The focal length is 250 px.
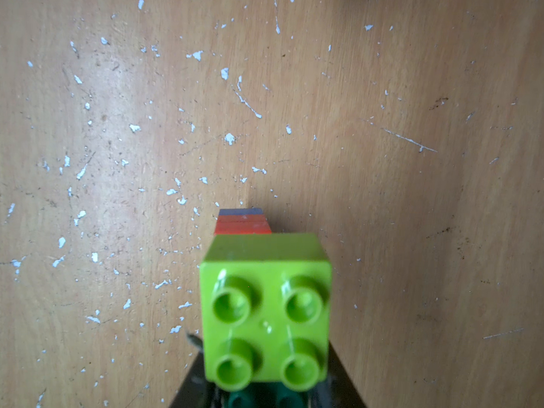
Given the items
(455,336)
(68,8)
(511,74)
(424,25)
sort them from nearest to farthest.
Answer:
(68,8), (424,25), (511,74), (455,336)

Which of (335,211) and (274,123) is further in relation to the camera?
(335,211)

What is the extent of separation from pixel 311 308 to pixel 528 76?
330 mm

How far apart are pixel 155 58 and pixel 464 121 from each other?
11.19 inches

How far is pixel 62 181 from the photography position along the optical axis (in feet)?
0.666

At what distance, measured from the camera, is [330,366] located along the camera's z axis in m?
0.070

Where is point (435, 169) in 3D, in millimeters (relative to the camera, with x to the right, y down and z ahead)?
(156, -31, 252)

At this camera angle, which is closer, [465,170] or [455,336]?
[465,170]

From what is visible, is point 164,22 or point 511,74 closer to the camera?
point 164,22

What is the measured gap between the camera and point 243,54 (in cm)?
20.7

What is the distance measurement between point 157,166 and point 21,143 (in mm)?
109

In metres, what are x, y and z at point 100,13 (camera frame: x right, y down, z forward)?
(-0.135, -0.140, 0.186)

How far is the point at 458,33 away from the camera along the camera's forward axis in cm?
23.3

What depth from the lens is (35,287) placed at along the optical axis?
0.704ft

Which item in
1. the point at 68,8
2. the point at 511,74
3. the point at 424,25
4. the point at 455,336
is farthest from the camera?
the point at 455,336

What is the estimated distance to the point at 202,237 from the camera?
0.229 metres

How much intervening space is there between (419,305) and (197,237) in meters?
0.237

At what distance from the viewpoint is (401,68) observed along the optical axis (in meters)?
0.230

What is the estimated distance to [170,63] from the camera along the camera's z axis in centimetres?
19.9

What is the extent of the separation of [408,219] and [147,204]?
0.248 meters

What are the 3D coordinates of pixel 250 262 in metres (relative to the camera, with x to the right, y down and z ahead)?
(-0.005, 0.013, 0.060)

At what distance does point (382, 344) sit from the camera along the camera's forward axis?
27.7cm

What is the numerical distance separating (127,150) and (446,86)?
0.955 ft
